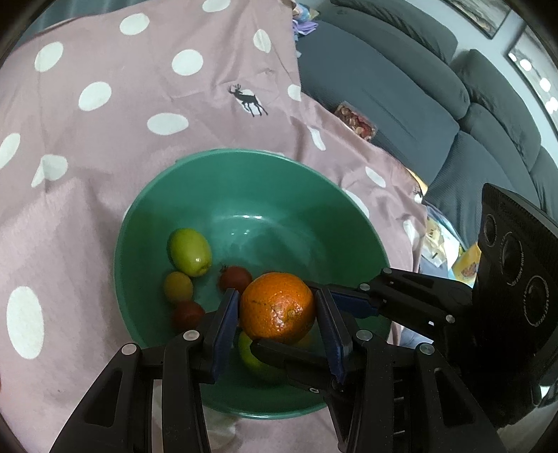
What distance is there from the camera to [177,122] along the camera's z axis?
29.5 centimetres

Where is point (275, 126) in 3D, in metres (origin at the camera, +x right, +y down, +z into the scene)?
(-0.007, -0.206, 0.417)

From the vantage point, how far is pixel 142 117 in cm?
27.1

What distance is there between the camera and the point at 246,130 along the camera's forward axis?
0.36m

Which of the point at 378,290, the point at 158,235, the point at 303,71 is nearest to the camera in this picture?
the point at 378,290

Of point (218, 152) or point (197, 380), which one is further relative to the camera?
point (218, 152)

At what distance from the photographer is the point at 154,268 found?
151 millimetres

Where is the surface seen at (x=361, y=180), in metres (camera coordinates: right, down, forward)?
(0.185, -0.105, 0.455)

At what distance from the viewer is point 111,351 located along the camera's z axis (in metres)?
0.10

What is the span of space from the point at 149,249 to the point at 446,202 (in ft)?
2.71

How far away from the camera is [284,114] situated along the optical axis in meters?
0.47

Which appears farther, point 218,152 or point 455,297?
point 218,152

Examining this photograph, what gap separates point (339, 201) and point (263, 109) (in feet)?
1.10

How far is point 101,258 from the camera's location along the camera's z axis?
0.418 feet

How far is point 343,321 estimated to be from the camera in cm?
8.7

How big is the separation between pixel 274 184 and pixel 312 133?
293mm

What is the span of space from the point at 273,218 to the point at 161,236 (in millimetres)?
120

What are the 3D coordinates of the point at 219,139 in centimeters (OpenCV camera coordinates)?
(-9.1, -13.5, 30.8)

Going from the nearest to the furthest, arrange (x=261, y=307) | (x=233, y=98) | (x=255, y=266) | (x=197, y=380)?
1. (x=197, y=380)
2. (x=261, y=307)
3. (x=255, y=266)
4. (x=233, y=98)

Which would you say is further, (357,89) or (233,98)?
(357,89)

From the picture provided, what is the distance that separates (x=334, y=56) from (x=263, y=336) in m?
0.75

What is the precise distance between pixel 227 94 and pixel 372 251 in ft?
1.33

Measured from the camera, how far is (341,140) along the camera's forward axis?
54.1 cm
